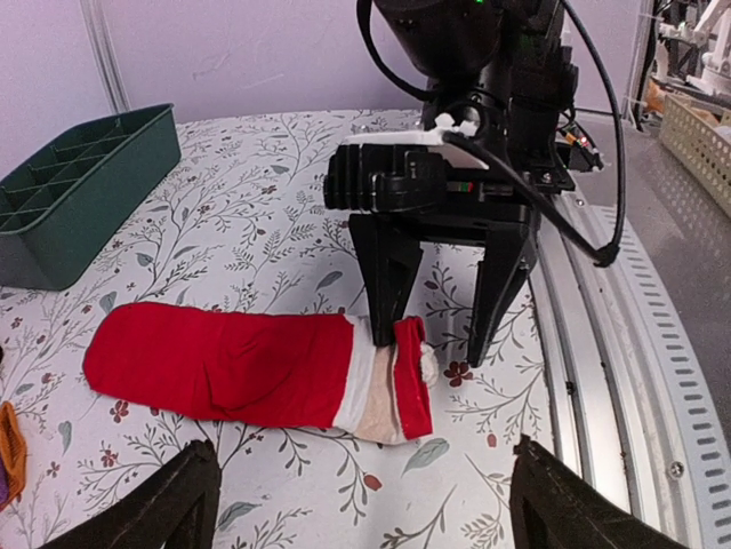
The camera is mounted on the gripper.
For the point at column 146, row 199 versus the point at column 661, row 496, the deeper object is the point at column 146, row 199.
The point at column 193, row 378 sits 227 mm from the camera.
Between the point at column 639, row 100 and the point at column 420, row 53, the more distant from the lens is the point at column 639, row 100.
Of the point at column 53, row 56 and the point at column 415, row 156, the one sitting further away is the point at column 53, row 56.
